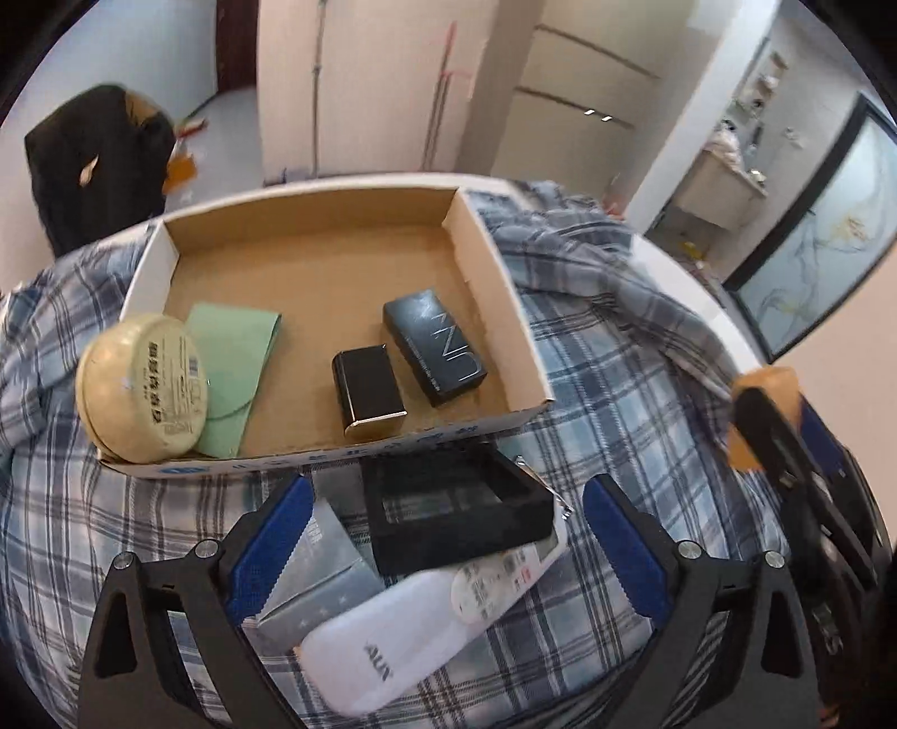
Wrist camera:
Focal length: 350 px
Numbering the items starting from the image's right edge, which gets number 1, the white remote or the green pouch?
the white remote

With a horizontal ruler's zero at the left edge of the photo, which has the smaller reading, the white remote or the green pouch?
the green pouch

